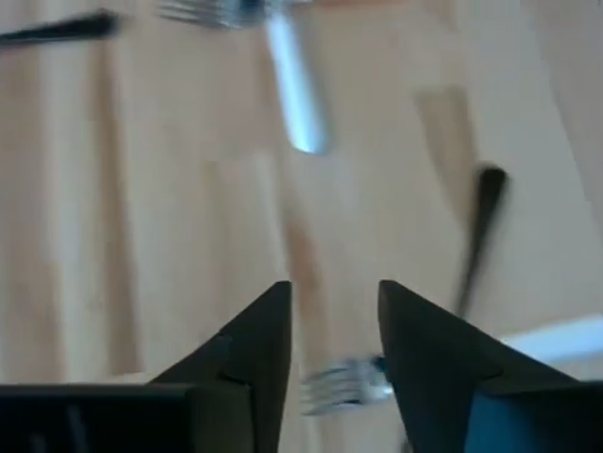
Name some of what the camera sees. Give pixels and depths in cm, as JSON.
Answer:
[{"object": "black fork", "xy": [479, 239], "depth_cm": 23.1}, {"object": "white fork", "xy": [562, 340], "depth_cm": 21.8}]

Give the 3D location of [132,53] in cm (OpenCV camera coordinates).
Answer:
(-10.9, -11.2, 26.2)

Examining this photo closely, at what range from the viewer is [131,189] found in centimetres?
24.3

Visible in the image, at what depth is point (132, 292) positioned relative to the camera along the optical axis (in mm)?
230

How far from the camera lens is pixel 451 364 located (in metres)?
0.065

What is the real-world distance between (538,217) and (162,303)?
8.66 inches

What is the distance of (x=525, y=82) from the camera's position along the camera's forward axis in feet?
0.821

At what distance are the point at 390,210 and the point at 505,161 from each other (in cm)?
7.6

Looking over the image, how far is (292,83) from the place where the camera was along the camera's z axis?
25.4 centimetres

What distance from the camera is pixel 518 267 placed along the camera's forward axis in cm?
22.7

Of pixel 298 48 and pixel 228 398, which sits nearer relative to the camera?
pixel 228 398

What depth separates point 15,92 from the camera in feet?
0.850

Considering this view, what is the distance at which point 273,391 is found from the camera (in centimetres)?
7.3

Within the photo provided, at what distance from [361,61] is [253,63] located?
68mm

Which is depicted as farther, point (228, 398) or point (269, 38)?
point (269, 38)

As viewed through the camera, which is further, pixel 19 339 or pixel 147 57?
pixel 147 57

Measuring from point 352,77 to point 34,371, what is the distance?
25.2 centimetres

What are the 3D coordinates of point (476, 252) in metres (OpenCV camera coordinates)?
(0.099, 0.015, 0.230)
